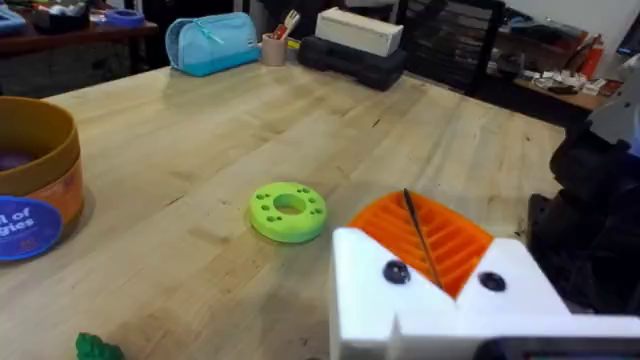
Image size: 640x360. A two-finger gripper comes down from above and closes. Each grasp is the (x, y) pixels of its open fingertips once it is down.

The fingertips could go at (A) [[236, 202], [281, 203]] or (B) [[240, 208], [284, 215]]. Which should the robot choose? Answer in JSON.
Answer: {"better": "B", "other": "finger_hits_object"}

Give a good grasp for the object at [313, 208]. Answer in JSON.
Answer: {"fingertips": [[232, 219], [294, 213]]}

